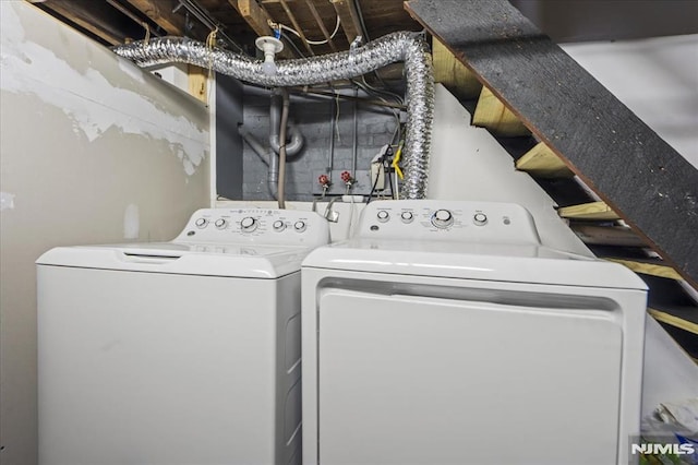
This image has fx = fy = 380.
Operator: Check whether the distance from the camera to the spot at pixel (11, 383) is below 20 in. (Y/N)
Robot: N
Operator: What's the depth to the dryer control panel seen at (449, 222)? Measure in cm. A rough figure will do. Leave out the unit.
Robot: 132
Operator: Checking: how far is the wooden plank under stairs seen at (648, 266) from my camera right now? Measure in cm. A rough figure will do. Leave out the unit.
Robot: 116
